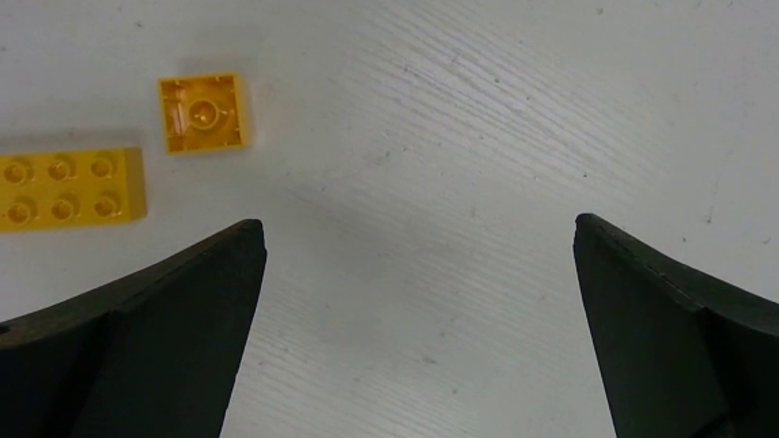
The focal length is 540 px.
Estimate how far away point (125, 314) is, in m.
0.083
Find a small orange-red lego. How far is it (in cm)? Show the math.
Pixel: (204, 106)
Edge pixels: (164, 117), (246, 108)
Size in pixels = √((246 - 164)² + (117 - 108)²) = 82 px
Physical size ≈ 3.4 cm
Depth = focal length × physical size / size in pixels = 540 × 3.4 / 82 = 22.4 cm
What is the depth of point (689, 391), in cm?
8.1
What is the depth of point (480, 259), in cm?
26.6
